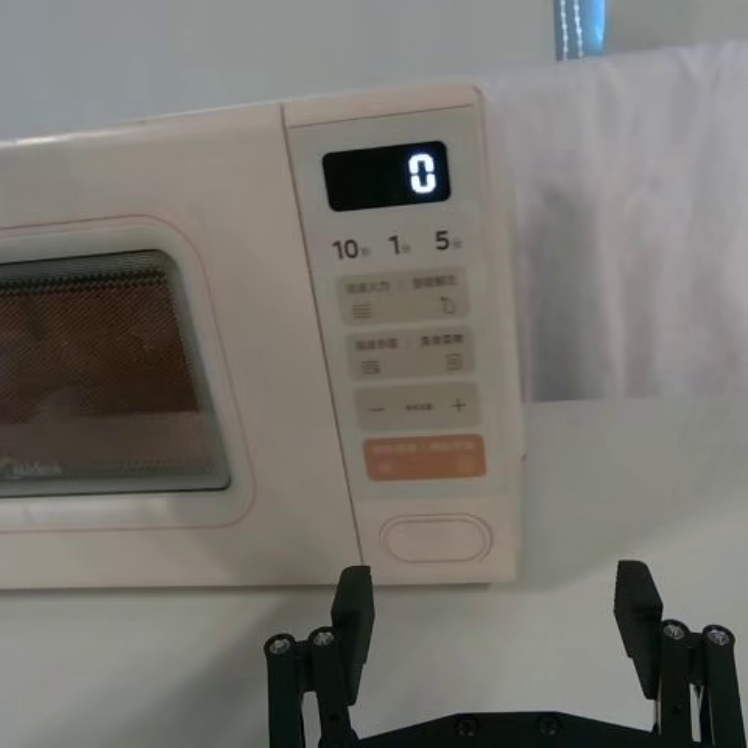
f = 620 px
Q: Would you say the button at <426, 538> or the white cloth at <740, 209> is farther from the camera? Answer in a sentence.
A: It's the white cloth.
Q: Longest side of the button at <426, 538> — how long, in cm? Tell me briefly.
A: Somewhere around 6 cm.
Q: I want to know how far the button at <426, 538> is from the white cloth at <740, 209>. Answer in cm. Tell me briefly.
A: Looks like 46 cm.
